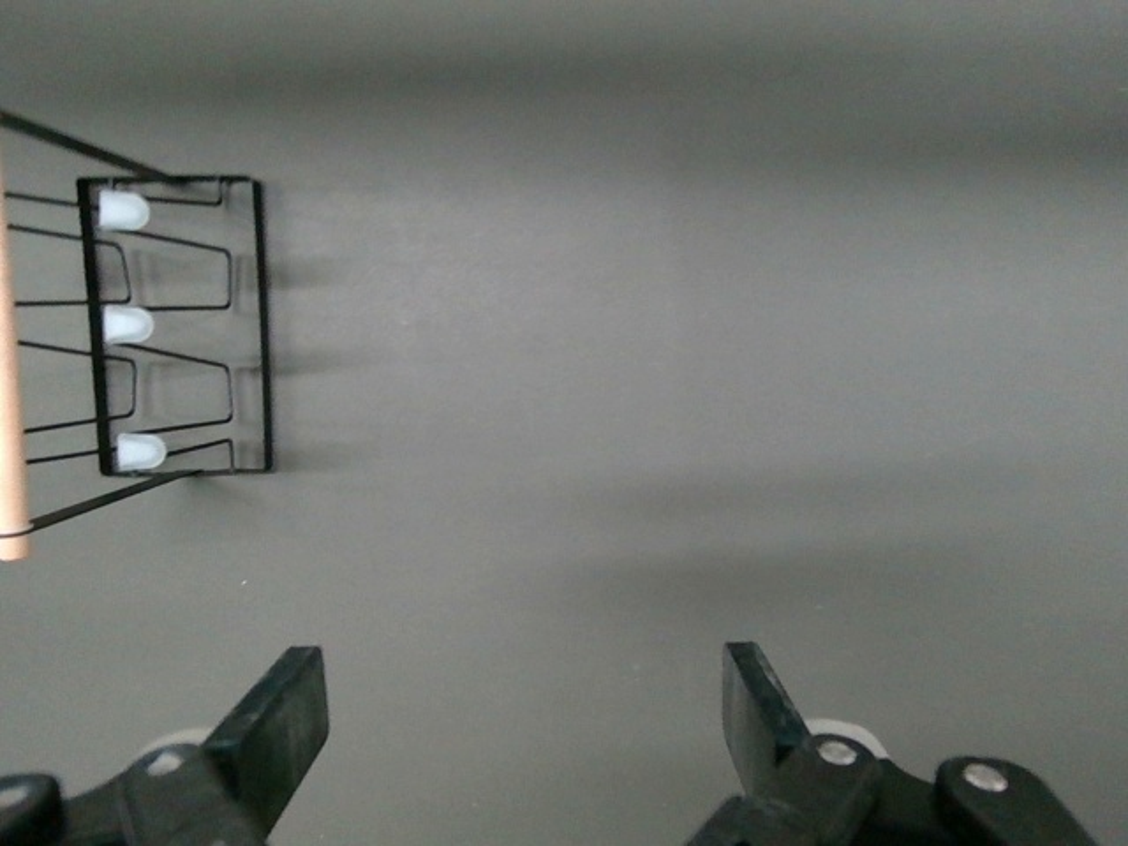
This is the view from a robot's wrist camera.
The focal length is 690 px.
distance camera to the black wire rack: 523 mm
